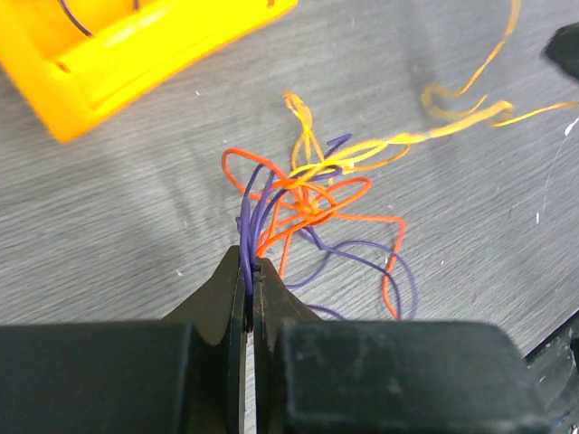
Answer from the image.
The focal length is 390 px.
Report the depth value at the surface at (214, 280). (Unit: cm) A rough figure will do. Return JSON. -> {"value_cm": 11}
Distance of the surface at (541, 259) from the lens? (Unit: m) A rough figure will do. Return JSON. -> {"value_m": 0.33}
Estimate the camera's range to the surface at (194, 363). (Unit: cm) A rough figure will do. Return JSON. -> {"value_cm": 4}
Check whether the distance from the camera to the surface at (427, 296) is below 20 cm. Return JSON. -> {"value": false}
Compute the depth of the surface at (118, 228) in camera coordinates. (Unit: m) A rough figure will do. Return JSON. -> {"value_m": 0.17}
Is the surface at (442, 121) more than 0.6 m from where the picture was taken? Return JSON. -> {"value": false}
